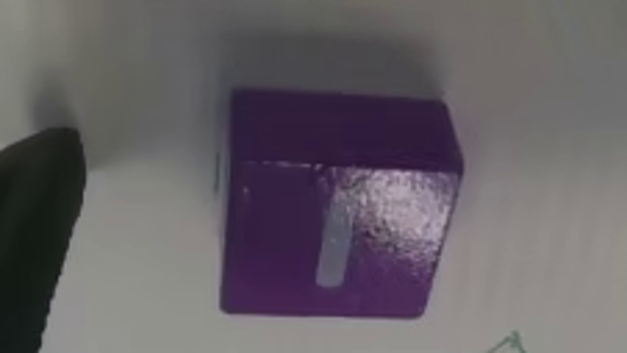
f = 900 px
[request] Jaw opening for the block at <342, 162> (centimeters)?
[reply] Approximately 2.9 centimeters.
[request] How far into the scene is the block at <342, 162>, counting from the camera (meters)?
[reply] Approximately 0.113 meters.
